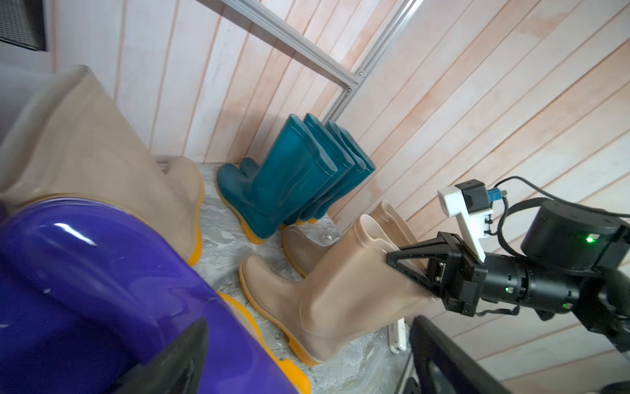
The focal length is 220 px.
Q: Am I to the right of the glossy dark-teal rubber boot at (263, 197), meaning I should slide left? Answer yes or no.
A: Yes
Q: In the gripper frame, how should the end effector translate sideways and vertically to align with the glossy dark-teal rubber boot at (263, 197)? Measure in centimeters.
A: Left by 10.5 cm, then down by 13.3 cm
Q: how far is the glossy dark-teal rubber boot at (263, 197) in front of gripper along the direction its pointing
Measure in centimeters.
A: Roughly 39.0 cm
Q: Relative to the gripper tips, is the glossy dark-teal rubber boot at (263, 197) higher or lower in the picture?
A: Higher
